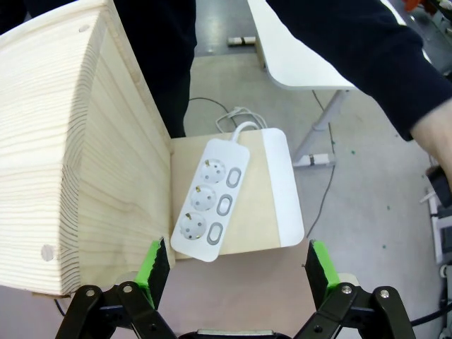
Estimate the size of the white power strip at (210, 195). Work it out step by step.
Real span ≈ 17.6 cm
Edges: (191, 256), (229, 140)
Span in pixels = √((229 - 191)² + (256 - 140)²) = 122 px
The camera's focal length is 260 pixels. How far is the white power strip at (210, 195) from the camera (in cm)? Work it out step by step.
Depth = focal length × real span / span in pixels = 260 × 17.6 / 122 = 37.5 cm
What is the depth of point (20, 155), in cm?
10.6
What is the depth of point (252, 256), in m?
0.420
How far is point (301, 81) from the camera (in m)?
0.543
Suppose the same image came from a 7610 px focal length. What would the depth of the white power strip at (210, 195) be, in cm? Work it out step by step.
Depth = focal length × real span / span in pixels = 7610 × 17.6 / 122 = 1097.8 cm
